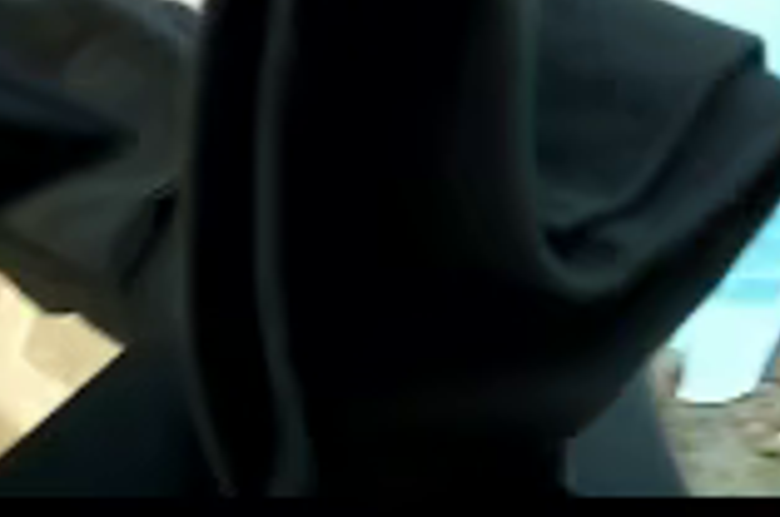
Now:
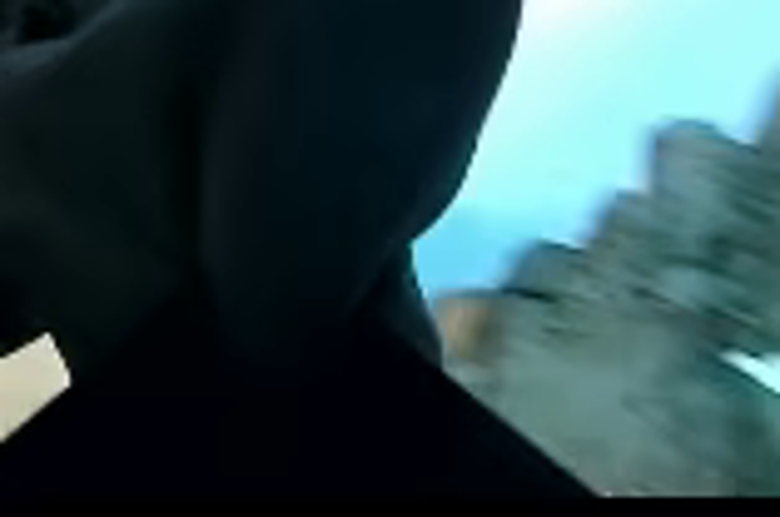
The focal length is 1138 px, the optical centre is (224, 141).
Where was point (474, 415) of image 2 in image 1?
on the gripper
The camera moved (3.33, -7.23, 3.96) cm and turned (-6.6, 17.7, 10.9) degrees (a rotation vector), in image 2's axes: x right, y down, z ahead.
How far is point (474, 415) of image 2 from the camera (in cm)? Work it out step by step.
Match in image 1: it moves with the camera, so can't triangulate
Depth by eye ~ 12.0 cm
